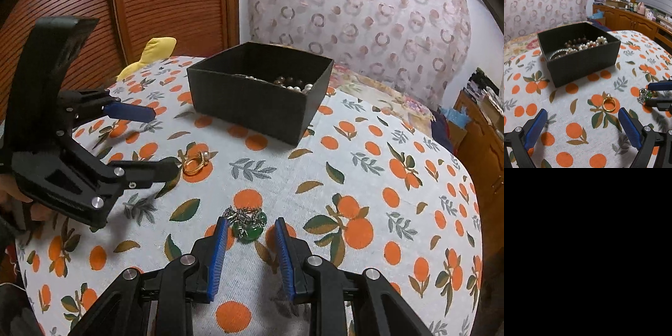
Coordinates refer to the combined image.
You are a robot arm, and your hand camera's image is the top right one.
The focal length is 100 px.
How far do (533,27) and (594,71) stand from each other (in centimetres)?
198.4

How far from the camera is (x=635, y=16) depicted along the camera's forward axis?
1.023 metres

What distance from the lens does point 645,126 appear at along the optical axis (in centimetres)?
7.2

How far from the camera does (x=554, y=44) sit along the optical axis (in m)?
0.209

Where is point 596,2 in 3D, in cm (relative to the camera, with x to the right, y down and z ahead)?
(22.3, -179.9, 155.0)

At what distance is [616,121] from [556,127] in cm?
8.3

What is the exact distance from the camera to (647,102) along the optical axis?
5.12 inches

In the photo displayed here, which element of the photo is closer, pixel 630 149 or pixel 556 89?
pixel 630 149

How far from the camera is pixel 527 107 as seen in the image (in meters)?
0.127

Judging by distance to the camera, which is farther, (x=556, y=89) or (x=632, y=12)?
(x=632, y=12)

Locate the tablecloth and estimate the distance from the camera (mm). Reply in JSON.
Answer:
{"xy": [567, 132], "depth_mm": 111}

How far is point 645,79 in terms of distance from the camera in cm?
17.3

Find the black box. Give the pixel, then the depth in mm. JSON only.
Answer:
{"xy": [583, 64], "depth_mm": 144}

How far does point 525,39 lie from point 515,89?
1.153 meters

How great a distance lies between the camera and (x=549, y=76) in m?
0.170

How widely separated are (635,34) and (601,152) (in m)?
0.418

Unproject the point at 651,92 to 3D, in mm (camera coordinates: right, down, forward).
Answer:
(122, 16, 153)

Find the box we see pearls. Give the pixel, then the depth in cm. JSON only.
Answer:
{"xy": [590, 44], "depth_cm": 19.2}

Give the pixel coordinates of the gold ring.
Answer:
(609, 104)

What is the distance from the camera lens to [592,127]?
0.382 feet
